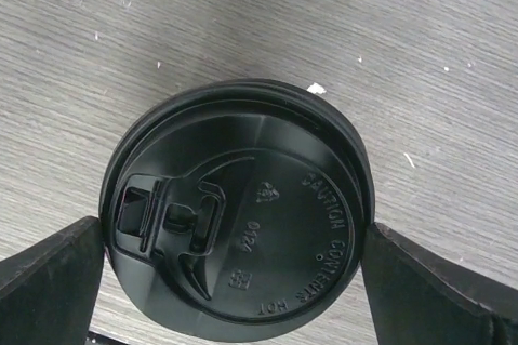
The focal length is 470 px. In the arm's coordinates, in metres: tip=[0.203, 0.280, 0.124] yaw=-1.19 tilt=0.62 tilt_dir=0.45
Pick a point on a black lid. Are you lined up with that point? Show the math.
Black lid: pixel (237, 201)
Going straight down, the gripper lands at: (230, 232)
Offset right in the picture: about 0.003 m
Offset up in the picture: about 0.012 m
Picture right, in the arm's axes = (cos(yaw), sin(yaw)) = (cos(-1.19), sin(-1.19)) = (0.372, -0.928)
Picture up, in the arm's axes = (-sin(yaw), cos(yaw)) = (0.928, 0.372)
Move = offset right * picture right + offset up * picture up = 0.003 * (0.372, -0.928) + 0.012 * (0.928, 0.372) = (0.012, 0.002) m
New position = tip + move = (0.203, 0.280) + (0.012, 0.002) = (0.215, 0.282) m
Distance to move = sqrt(0.012^2 + 0.002^2) = 0.012 m
Lined up (within 0.02 m)? 0.012 < 0.02, so yes
